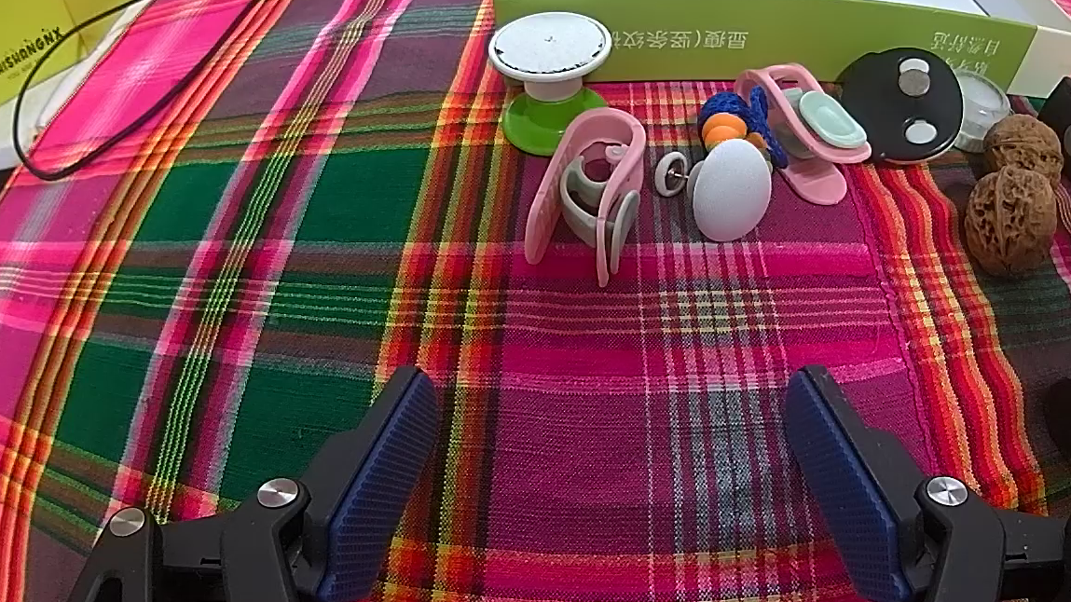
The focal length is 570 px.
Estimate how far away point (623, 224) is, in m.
0.135
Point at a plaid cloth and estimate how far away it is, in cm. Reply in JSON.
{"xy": [612, 600], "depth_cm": 9.2}
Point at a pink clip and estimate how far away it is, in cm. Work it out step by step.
Location: (612, 129)
Edge pixels: (544, 176), (637, 208)
Apparent span = √((637 - 544)² + (208 - 176)²) = 98 px
Physical span ≈ 2.4 cm
Distance from the camera = focal length × physical span / apparent span = 570 × 2.4 / 98 = 14.0 cm
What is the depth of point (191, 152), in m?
0.178
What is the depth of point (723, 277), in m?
0.141
